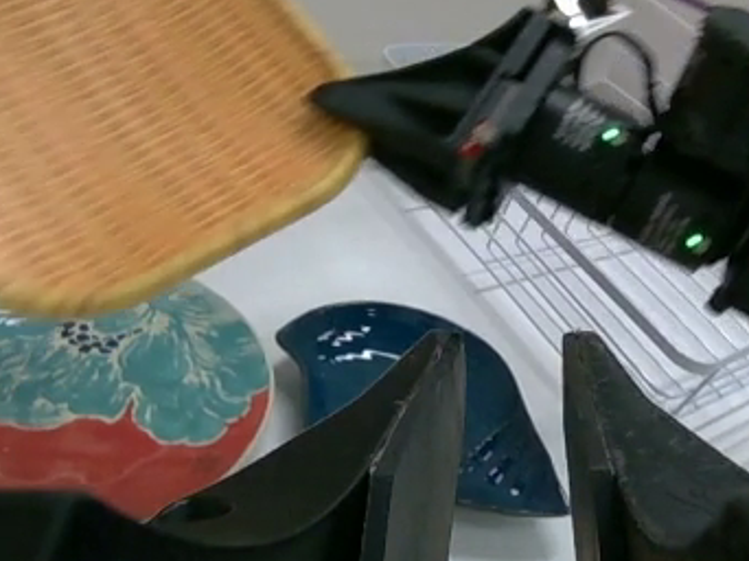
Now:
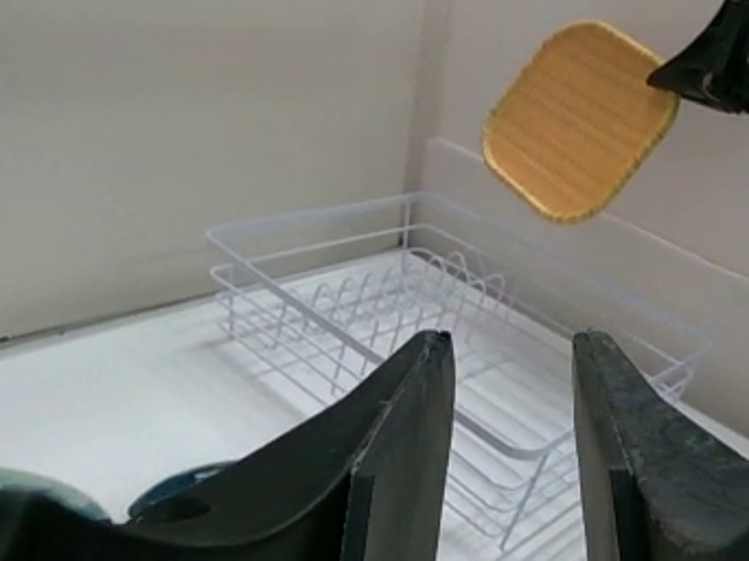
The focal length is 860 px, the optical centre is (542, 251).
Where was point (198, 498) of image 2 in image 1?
on the gripper
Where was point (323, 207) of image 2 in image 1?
hidden
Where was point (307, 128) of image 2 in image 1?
out of view
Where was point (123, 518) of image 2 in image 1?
[268, 337]
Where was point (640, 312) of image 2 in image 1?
out of view
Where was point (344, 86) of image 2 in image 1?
out of view
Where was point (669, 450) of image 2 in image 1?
on the gripper
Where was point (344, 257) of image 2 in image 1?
hidden
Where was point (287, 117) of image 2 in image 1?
out of view
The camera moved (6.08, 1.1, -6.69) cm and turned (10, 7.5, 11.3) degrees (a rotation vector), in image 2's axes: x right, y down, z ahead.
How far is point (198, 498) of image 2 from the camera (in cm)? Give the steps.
Same point in image 1: it moves with the camera, so can't triangulate
Depth by eye: about 7.7 cm
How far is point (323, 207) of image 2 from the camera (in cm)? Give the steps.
Same point in image 1: hidden, so can't triangulate
Depth by eye: about 105.3 cm
